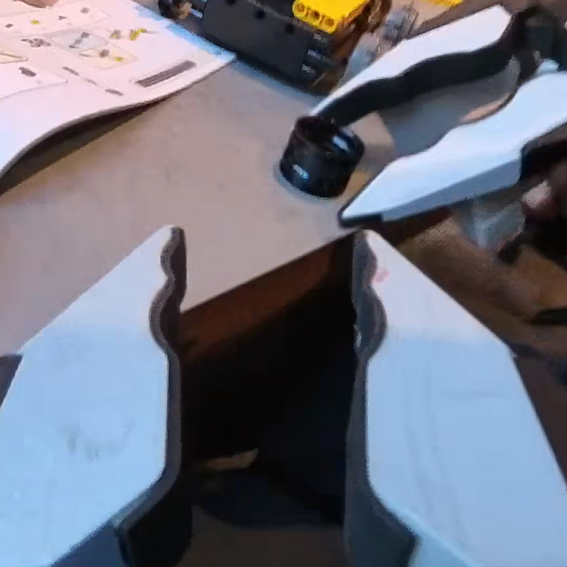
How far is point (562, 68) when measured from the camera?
9.29 inches

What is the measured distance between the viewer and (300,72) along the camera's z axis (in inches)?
11.60

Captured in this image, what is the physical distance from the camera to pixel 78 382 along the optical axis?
0.284ft

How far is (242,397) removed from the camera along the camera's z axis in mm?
239

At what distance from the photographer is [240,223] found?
0.21m

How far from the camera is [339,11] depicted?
0.960 feet

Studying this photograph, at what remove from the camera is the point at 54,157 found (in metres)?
0.20
